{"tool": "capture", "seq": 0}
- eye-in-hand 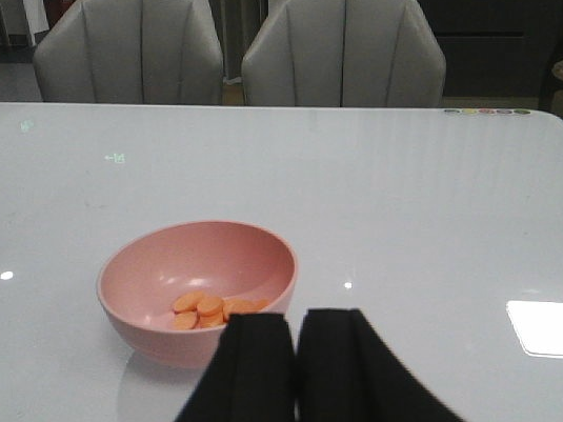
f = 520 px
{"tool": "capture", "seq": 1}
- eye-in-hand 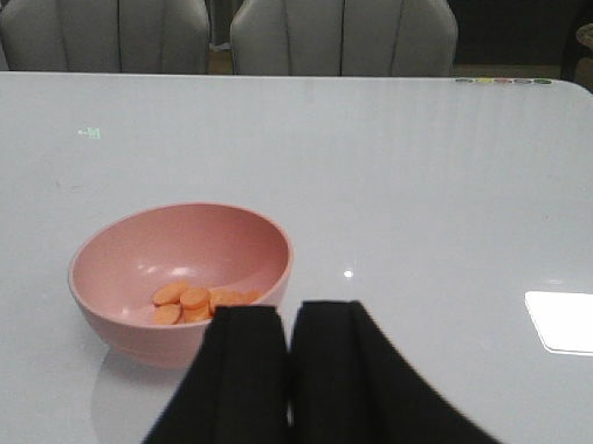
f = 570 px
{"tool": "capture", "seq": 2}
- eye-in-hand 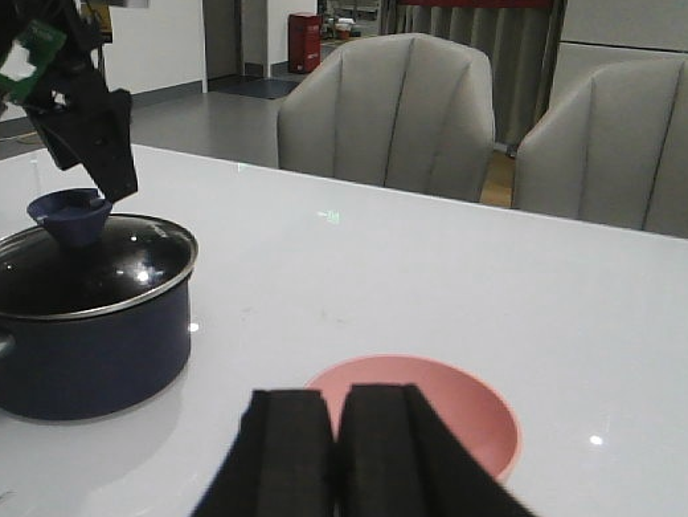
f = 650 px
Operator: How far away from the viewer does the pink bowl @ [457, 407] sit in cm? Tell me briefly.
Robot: Around 44.4 cm.
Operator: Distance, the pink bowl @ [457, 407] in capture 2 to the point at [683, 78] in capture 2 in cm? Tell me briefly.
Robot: Best guess: 104.9 cm.
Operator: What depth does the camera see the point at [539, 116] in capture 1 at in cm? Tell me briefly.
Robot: The depth is 73.9 cm.
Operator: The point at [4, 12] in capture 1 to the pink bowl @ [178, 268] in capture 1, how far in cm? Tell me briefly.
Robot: About 111.3 cm, straight-line.
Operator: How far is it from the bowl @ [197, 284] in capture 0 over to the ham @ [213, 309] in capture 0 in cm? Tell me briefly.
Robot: Best guess: 5.2 cm.
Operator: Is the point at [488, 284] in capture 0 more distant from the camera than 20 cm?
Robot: Yes
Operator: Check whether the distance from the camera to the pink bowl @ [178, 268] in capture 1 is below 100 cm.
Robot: Yes
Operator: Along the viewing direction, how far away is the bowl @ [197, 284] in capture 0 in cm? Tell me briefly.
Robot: Roughly 41.9 cm.
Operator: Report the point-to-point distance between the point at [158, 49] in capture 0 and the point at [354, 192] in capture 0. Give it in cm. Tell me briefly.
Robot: ~94.2 cm
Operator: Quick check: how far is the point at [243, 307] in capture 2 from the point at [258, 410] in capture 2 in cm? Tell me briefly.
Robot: ~53.0 cm
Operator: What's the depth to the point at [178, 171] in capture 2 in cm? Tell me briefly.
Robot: Looks like 101.4 cm.
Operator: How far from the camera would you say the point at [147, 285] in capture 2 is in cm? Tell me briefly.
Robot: About 46.0 cm.
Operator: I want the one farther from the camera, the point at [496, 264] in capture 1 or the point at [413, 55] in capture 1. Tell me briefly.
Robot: It would be the point at [413, 55] in capture 1.
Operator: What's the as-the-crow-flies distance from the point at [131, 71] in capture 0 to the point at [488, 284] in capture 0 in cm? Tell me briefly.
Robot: Somewhere around 118.7 cm.
